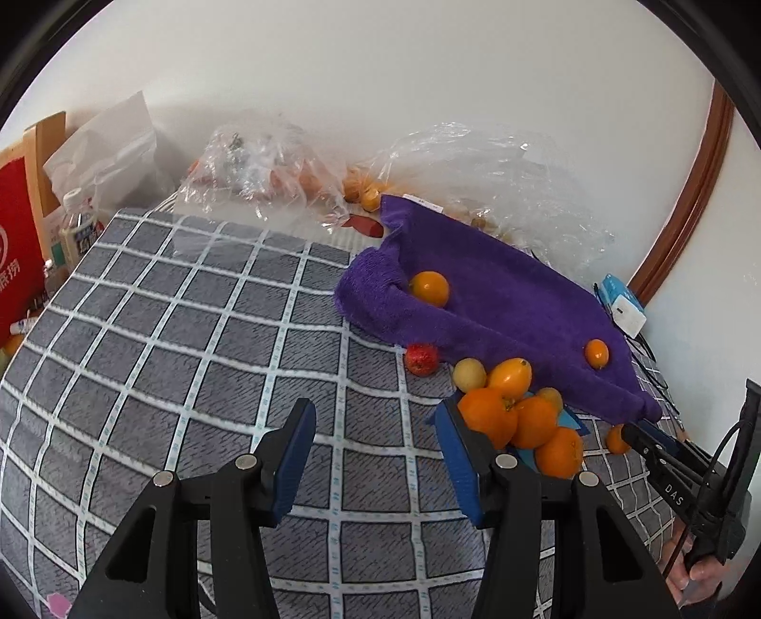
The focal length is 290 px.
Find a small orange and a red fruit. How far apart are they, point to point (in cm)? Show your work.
Small orange: at (559, 458), depth ≈ 15.5 cm
Red fruit: at (421, 357), depth ≈ 19.1 cm
Gap across the image ≈ 11.6 cm
Depth gap = 19.1 − 15.5 = 3.6 cm
Distance = √(gap across the image² + depth gap²) = √(11.6² + 3.6²) = 12.1 cm
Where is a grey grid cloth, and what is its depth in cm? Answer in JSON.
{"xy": [160, 360], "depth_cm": 14.1}
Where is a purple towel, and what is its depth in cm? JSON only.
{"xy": [511, 306], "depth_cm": 30.2}
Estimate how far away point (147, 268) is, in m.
0.179
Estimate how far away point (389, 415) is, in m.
0.170
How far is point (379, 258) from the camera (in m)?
0.201
